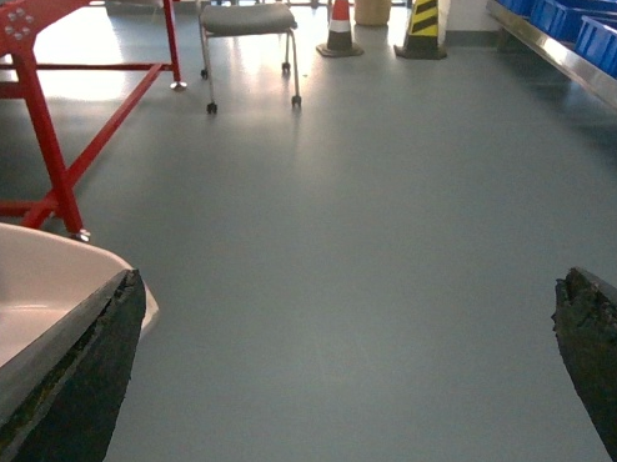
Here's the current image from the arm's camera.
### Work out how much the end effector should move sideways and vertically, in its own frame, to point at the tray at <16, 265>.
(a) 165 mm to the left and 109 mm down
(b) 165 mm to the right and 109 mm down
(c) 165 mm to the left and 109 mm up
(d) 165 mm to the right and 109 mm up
a

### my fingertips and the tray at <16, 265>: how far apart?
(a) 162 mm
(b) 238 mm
b

